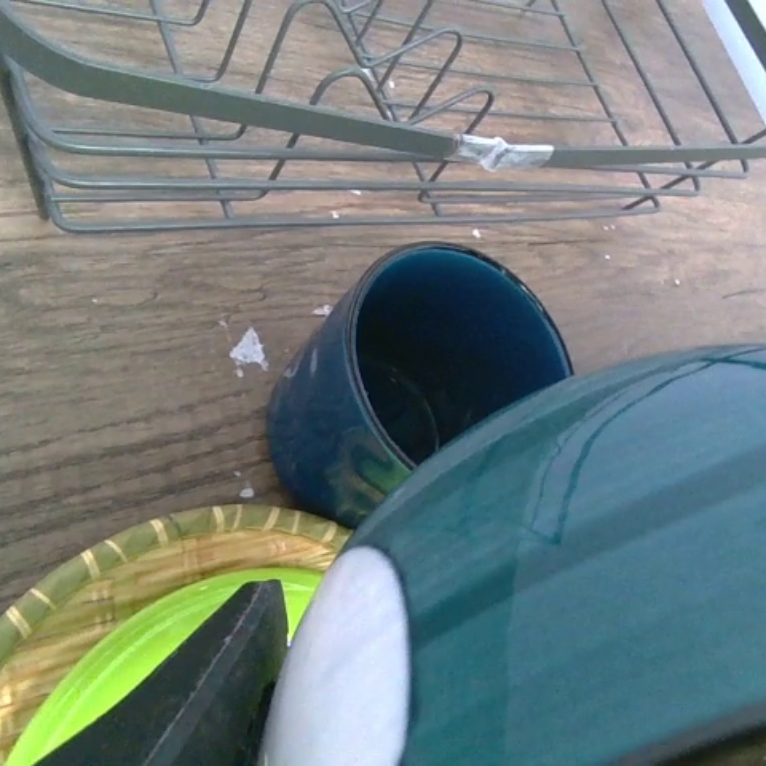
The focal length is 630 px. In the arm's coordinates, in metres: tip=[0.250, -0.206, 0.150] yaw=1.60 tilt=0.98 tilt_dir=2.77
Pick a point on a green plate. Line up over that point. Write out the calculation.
Green plate: at (118, 663)
Spot straight below the gripper: (396, 616)
Gap right in the picture ≈ -0.023 m
Gap up in the picture ≈ -0.005 m
Picture right, in the arm's axes = (cos(yaw), sin(yaw)) = (cos(1.60), sin(1.60)) = (-0.029, 1.000)
Picture up, in the arm's axes = (-sin(yaw), cos(yaw)) = (-1.000, -0.029)
Move = gap right × picture right + gap up × picture up = -0.023 × (-0.029, 1.000) + (-0.005) × (-1.000, -0.029) = (0.006, -0.023) m
New position = tip + move = (0.250, -0.206) + (0.006, -0.023) = (0.256, -0.229) m
Length of the move = √(0.006² + (-0.023)²) = 0.024 m
Lined up before moving (within 0.02 m)? 0.024 ≥ 0.02, so no
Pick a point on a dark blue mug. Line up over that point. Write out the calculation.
Dark blue mug: at (441, 339)
Spot straight below the gripper: (396, 616)
Gap right in the picture ≈ 0.076 m
Gap up in the picture ≈ 0.115 m
Picture right, in the arm's axes = (cos(yaw), sin(yaw)) = (cos(1.60), sin(1.60)) = (-0.029, 1.000)
Picture up, in the arm's axes = (-sin(yaw), cos(yaw)) = (-1.000, -0.029)
Move = gap right × picture right + gap up × picture up = 0.076 × (-0.029, 1.000) + 0.115 × (-1.000, -0.029) = (-0.117, 0.073) m
New position = tip + move = (0.250, -0.206) + (-0.117, 0.073) = (0.133, -0.133) m
Length of the move = √((-0.117)² + 0.073²) = 0.138 m
Lined up before moving (within 0.02 m)? 0.138 ≥ 0.02, so no
